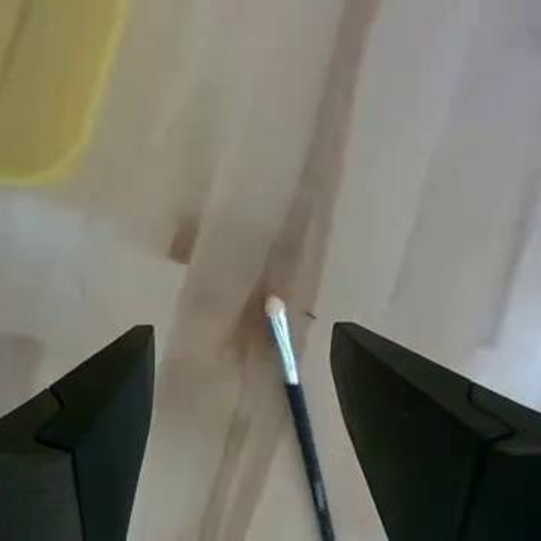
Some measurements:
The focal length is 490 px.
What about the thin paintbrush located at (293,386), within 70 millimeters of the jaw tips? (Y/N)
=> N
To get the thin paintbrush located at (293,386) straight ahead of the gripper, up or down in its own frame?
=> down
